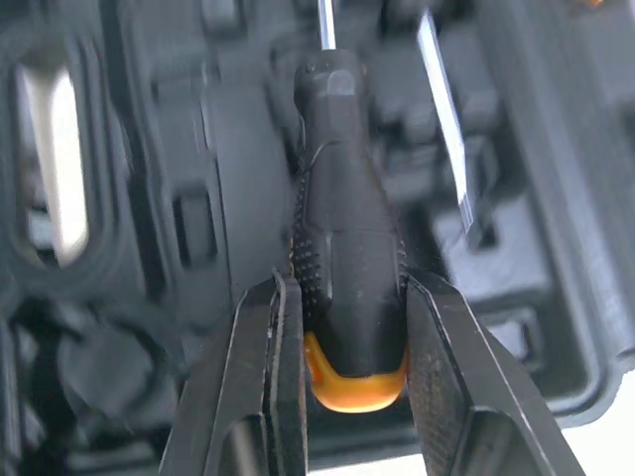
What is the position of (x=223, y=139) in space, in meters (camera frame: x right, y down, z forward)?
(-0.033, -0.035, 0.133)

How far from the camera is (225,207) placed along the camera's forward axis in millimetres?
131

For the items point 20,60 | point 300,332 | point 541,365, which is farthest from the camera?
point 20,60

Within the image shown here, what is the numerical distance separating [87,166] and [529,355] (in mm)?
154

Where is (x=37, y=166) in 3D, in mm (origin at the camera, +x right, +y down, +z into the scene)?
(-99, -26, 135)

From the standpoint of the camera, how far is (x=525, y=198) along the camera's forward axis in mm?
119

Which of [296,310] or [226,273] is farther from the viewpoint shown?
[226,273]

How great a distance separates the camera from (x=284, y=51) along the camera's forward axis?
0.135 meters

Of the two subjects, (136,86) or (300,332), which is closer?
(300,332)

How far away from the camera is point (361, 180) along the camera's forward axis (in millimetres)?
88

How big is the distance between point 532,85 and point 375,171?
0.066 metres

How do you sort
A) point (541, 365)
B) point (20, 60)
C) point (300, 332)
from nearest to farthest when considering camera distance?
point (300, 332)
point (541, 365)
point (20, 60)

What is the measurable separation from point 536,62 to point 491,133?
0.080 ft

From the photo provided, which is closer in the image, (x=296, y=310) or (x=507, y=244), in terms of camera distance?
(x=296, y=310)

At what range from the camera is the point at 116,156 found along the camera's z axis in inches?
5.17

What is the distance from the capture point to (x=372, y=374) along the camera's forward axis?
80 mm

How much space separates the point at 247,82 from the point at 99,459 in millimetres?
135

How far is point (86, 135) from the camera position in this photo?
0.129 meters

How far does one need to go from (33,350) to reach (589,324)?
0.174 meters

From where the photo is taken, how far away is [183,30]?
0.143 metres

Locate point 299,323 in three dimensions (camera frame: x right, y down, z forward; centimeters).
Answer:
(-0.4, 1.6, 7.3)

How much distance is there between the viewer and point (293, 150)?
129mm
